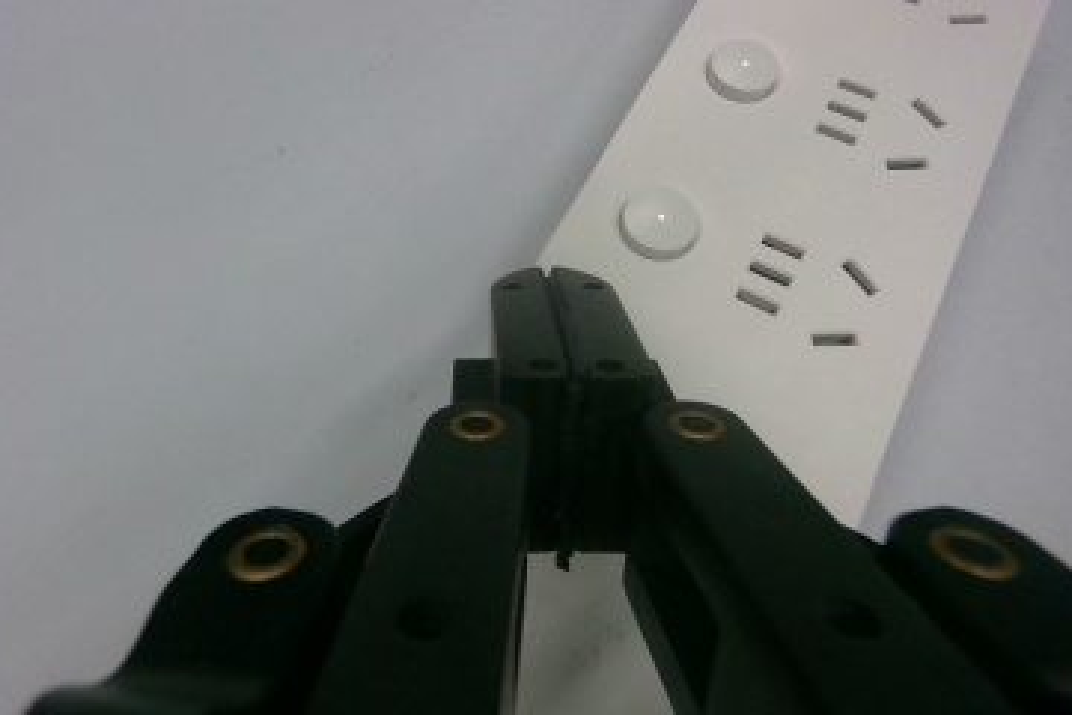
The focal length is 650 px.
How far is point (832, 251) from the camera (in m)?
0.121
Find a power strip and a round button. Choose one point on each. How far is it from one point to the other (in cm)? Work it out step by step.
Power strip: pixel (769, 215), depth ~ 12.4 cm
Round button: pixel (742, 67), depth ~ 13.5 cm
Difference across the image ~ 3.4 cm
Depth difference = 13.5 - 12.4 = 1.1 cm
Straight-line distance = sqrt(difference across the image**2 + depth difference**2) = sqrt(3.4**2 + 1.1**2) = 3.6 cm
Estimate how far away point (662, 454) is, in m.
0.071
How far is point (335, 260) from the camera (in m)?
0.160
